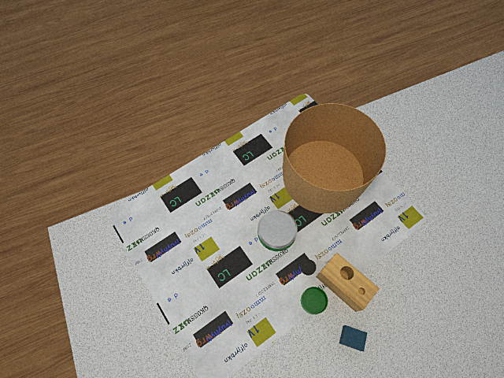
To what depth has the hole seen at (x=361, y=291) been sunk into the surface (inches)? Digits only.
0.5
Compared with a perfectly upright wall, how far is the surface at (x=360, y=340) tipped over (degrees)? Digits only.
90
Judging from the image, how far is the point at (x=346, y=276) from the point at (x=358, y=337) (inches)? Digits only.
4.6
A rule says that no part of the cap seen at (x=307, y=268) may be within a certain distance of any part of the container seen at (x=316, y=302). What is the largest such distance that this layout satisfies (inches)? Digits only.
1.0
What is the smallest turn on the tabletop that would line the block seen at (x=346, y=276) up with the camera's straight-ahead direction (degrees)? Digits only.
44
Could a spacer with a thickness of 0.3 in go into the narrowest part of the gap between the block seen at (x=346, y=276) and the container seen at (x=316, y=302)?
Yes
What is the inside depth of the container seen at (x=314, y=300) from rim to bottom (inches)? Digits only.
0.8
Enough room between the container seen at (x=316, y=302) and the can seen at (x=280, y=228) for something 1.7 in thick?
Yes
